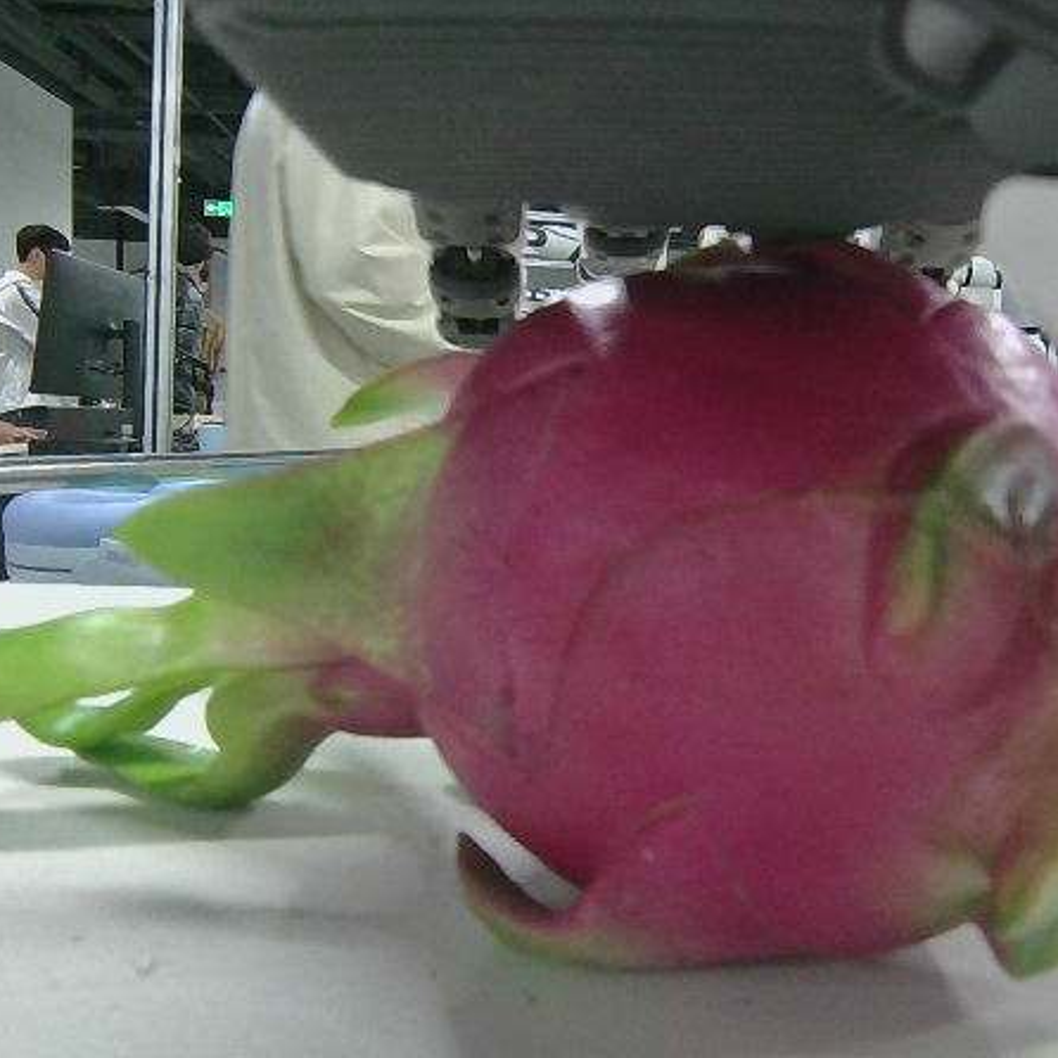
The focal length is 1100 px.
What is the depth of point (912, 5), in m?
0.078
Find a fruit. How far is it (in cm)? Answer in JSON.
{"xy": [765, 606], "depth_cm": 11.5}
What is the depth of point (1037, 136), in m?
0.079
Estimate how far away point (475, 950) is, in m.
0.160
